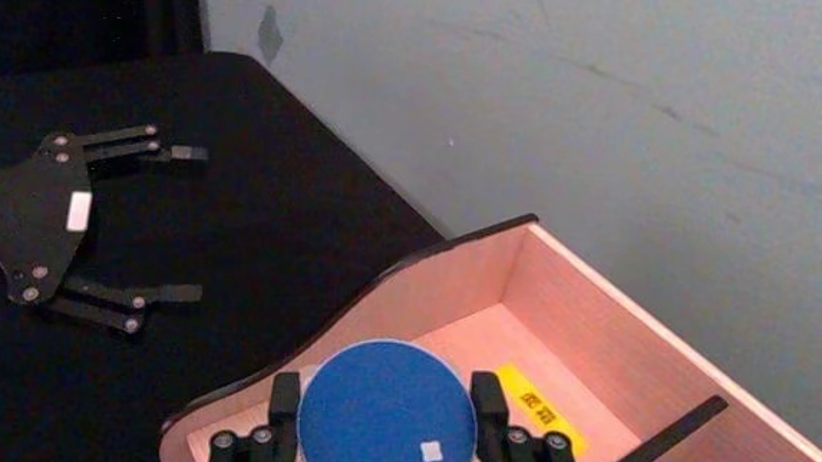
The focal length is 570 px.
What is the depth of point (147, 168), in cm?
29.0
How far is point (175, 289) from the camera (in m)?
0.25
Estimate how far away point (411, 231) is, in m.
0.48
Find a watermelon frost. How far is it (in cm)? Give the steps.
Pixel: (386, 436)
Edge pixels: (299, 424), (475, 424)
Size in pixels = 475 - 299 = 176 px
Real size ≈ 4.7 cm
Distance from the camera = focal length * real size / size in pixels = 570 * 4.7 / 176 = 15.2 cm
